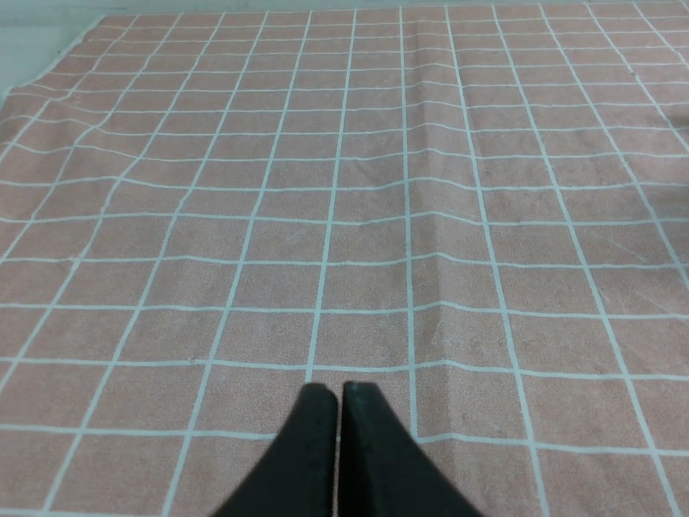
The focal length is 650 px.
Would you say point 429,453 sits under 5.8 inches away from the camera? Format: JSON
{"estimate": false}

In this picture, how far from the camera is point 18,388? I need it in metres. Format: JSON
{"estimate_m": 0.300}

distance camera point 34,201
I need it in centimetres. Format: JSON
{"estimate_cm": 42.7}

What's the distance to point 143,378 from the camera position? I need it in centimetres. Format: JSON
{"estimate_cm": 30.1}

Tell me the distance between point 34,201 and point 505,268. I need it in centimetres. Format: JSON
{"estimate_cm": 30.5}

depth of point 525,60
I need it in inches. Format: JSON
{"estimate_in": 22.9}

